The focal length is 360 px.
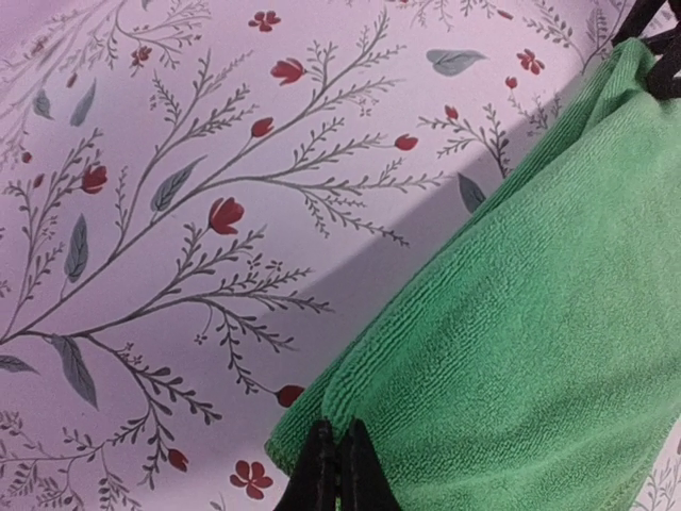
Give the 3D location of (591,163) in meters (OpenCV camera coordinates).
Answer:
(0.098, -0.033, 0.114)

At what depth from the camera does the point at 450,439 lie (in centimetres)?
10.8

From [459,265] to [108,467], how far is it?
0.550ft

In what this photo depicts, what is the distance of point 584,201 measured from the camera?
0.378 feet

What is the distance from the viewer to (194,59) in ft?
0.516

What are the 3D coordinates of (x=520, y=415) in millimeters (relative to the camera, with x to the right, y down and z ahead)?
(65, 58, 108)

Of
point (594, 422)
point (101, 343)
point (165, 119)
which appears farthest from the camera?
point (165, 119)

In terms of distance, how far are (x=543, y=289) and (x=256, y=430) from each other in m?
0.118

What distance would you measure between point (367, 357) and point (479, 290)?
44 mm

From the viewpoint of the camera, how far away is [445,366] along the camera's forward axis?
0.110m

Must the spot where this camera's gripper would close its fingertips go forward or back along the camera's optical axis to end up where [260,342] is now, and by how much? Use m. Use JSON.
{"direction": "forward", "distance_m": 0.037}

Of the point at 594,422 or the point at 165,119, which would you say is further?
the point at 165,119

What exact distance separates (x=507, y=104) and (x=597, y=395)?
0.437 ft

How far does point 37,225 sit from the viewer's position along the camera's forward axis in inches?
5.55

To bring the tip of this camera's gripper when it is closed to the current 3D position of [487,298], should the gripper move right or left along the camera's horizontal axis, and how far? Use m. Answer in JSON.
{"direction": "right", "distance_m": 0.050}

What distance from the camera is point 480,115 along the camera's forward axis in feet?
0.489

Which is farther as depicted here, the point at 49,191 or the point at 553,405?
the point at 49,191

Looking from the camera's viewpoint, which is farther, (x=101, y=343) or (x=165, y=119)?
(x=165, y=119)

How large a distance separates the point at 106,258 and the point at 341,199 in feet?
0.345

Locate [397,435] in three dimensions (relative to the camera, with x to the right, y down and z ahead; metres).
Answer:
(0.020, 0.060, 0.107)

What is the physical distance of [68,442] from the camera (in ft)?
0.394

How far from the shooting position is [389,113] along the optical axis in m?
0.149

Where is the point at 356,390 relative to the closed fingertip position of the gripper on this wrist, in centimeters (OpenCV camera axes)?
(0.5, -1.2, 0.4)

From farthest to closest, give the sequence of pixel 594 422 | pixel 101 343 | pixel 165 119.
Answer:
pixel 165 119
pixel 101 343
pixel 594 422

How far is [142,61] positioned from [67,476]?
0.707ft

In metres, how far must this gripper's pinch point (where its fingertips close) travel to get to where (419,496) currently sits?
0.046

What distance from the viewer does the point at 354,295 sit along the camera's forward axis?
0.134 m
